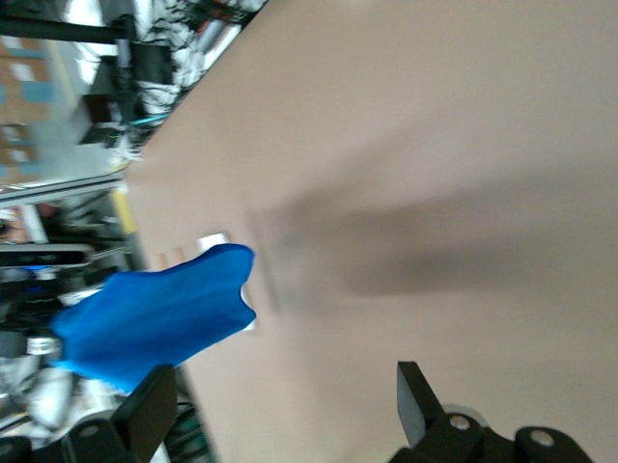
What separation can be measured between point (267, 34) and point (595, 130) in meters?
0.472

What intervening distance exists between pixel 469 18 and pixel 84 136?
113.0 cm

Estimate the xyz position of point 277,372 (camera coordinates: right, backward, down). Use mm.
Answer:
(-78, -856, 321)

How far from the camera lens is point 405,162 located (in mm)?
473

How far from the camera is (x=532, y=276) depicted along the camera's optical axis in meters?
0.396

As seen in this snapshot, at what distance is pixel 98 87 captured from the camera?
108.7 centimetres

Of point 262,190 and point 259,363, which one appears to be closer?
point 262,190

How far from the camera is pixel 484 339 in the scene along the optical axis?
45.4 centimetres

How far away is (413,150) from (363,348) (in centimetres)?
33.8

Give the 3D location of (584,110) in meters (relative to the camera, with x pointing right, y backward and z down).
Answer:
(0.240, -0.325, -0.108)

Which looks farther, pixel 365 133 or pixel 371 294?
pixel 371 294

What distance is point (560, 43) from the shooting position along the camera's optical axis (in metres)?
0.326

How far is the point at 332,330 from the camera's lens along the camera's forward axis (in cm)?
67.0

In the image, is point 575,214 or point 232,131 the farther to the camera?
point 232,131

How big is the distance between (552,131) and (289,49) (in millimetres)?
385

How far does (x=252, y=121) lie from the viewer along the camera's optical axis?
0.676 meters

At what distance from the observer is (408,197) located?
484 millimetres

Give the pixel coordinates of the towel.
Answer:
[154, 313]
